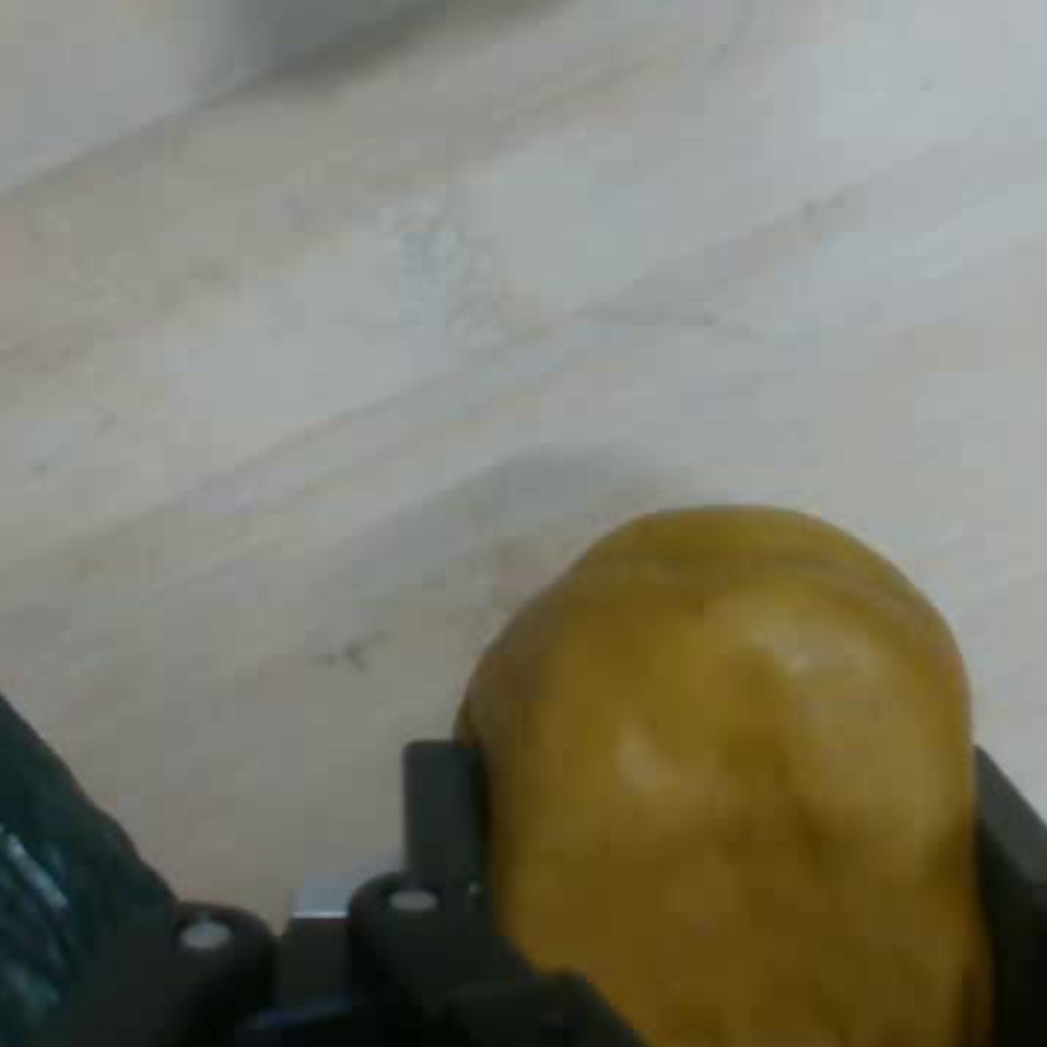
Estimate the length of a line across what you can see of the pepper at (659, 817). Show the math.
Actual size ≈ 4.1 cm
Opposite edges: (490, 831), (972, 793)
Apparent size = √((972 - 490)² + (831 - 793)²) = 483 px
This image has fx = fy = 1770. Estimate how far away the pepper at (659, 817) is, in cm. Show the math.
Distance = focal length × actual size / apparent size = 1770 × 4.1 / 483 = 15.0 cm
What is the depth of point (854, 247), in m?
0.232
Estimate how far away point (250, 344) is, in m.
0.234
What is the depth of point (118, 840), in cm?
20.5
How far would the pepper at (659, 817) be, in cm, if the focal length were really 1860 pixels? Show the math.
Distance = focal length × actual size / apparent size = 1860 × 4.1 / 483 = 15.8 cm
